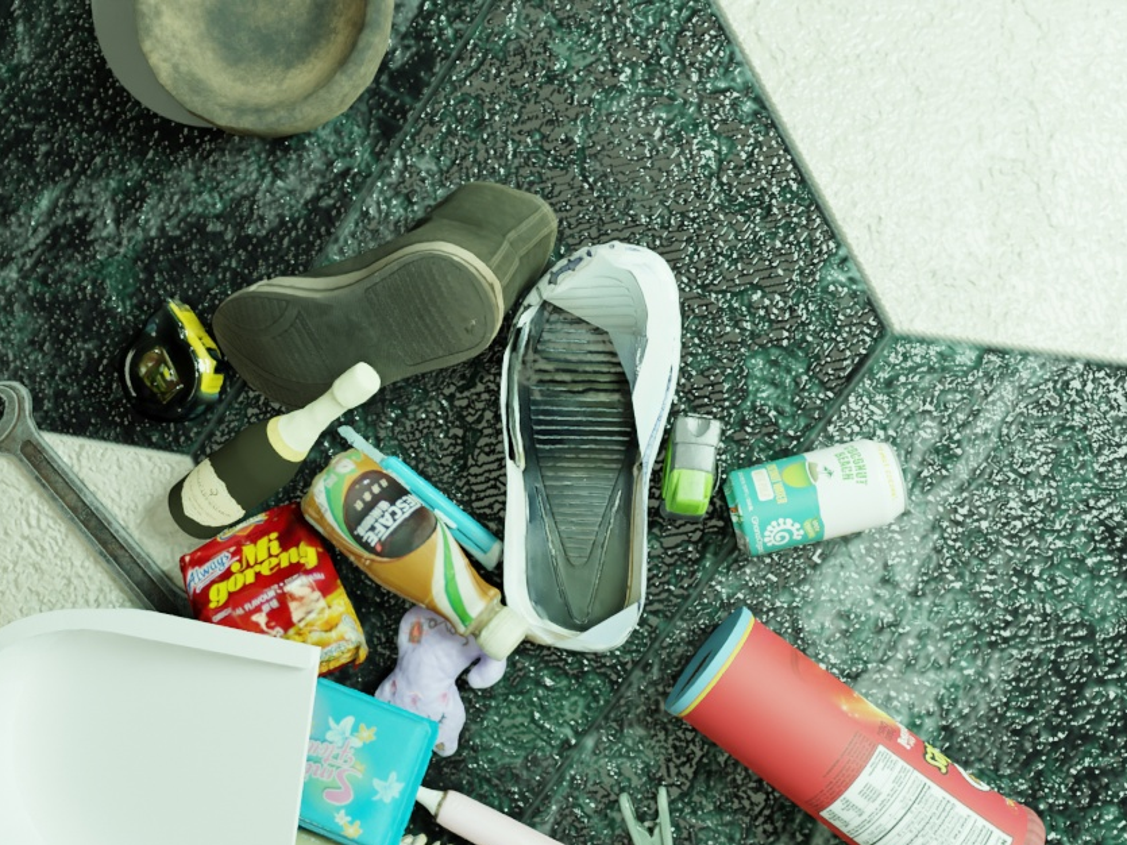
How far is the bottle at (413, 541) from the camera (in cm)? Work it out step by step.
Edges: (318, 473), (517, 646)
Actual span across the line of sight ~ 17.1 cm
Span in pixels = sqrt((517 - 318)**2 + (646 - 473)**2) = 264 px
Focal length ~ 1240 px
Distance from the camera = focal length * actual span / span in pixels = 1240 * 17.1 / 264 = 80.3 cm
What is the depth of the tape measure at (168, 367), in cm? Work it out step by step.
Edges: (174, 299), (174, 422)
Actual span across the line of sight ~ 8.4 cm
Span in pixels = 422 - 299 = 123 px
Distance from the camera = focal length * actual span / span in pixels = 1240 * 8.4 / 123 = 84.7 cm
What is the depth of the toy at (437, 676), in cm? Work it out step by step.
Edges: (501, 659), (439, 756)
Actual span across the line of sight ~ 7.7 cm
Span in pixels = sqrt((501 - 439)**2 + (756 - 659)**2) = 115 px
Distance from the camera = focal length * actual span / span in pixels = 1240 * 7.7 / 115 = 83.0 cm
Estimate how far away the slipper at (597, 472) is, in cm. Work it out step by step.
Edges: (608, 242), (548, 646)
Actual span across the line of sight ~ 26.0 cm
Span in pixels = sqrt((608 - 548)**2 + (646 - 242)**2) = 408 px
Distance from the camera = focal length * actual span / span in pixels = 1240 * 26.0 / 408 = 79.0 cm
